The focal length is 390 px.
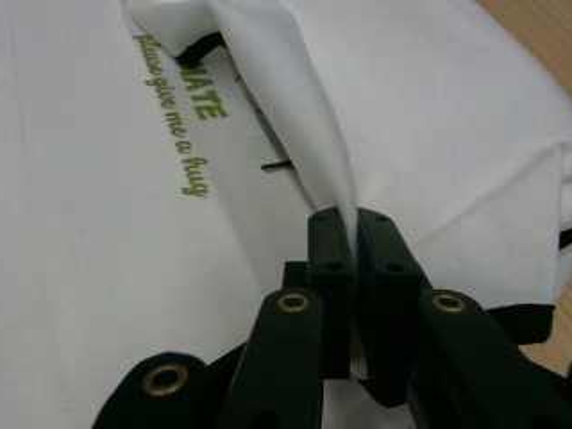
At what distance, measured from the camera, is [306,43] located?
7.23 inches

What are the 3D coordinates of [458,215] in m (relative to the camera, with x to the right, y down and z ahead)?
(0.057, 0.000, 0.124)

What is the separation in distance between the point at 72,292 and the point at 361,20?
0.175 metres

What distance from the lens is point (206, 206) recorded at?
13.8cm

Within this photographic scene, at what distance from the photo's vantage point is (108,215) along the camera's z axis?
0.133m

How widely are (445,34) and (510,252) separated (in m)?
0.131

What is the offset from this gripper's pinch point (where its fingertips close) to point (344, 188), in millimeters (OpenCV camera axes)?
(1, -14, 4)

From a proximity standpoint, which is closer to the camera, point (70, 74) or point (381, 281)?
point (381, 281)

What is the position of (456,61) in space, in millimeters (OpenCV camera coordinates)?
(82, -73, 180)

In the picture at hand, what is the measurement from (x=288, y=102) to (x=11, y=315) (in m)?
0.105

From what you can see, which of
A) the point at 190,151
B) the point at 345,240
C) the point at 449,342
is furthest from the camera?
the point at 190,151

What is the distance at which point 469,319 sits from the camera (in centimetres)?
6.5

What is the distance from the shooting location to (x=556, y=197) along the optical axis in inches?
4.80

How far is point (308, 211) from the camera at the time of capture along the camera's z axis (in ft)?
0.436

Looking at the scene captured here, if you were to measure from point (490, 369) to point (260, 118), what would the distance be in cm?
13.4

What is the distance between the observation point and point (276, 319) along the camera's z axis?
0.066m

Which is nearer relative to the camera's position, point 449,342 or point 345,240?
point 449,342

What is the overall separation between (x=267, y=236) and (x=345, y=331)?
63 millimetres

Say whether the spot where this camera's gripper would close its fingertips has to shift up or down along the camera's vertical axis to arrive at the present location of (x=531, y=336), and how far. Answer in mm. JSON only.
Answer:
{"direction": "down", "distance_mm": 23}

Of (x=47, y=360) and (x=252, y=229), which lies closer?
(x=47, y=360)

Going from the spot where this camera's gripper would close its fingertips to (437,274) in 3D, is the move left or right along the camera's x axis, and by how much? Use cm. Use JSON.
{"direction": "right", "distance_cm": 2.6}

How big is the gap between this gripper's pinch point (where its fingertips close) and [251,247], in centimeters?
3.4

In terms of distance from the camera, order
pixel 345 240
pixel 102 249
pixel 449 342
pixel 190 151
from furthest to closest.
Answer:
pixel 190 151 → pixel 102 249 → pixel 345 240 → pixel 449 342

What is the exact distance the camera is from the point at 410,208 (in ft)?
0.422

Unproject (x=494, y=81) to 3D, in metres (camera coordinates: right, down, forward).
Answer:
(0.098, -0.062, 0.175)

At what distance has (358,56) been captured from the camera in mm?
180

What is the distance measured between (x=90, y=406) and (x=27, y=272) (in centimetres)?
4.6
